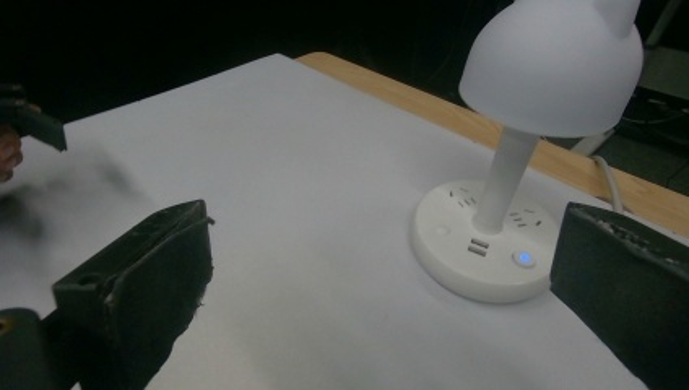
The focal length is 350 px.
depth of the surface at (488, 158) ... 40.2 centimeters.
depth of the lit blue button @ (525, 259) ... 25.9 centimeters.
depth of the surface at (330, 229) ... 32.4 centimeters.
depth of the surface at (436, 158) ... 40.3 centimeters.
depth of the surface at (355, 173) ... 38.5 centimeters.
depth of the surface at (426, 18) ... 152.1 centimeters.
